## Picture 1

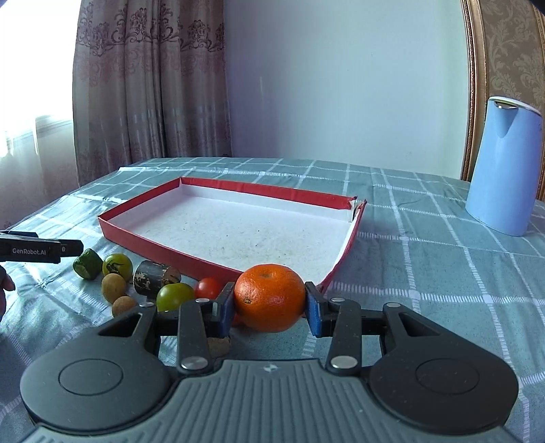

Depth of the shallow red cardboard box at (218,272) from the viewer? approximately 21 cm
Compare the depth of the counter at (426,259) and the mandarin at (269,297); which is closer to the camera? the mandarin
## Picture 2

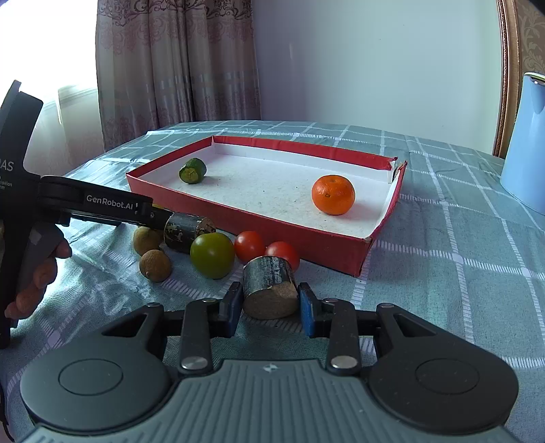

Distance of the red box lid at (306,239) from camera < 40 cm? yes
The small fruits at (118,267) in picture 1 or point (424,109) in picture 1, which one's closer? the small fruits at (118,267) in picture 1
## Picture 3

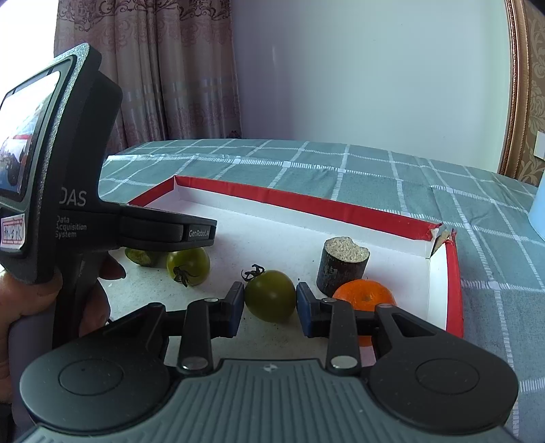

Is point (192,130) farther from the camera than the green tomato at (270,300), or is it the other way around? point (192,130)
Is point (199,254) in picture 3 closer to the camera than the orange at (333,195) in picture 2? yes
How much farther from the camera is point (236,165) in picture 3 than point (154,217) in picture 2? 24 cm
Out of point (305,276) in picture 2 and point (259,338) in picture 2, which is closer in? point (259,338) in picture 2
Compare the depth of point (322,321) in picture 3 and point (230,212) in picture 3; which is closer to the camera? point (322,321) in picture 3
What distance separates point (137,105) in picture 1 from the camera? approximately 87 cm
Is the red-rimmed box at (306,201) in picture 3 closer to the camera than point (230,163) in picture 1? yes
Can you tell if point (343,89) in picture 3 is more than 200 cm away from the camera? no
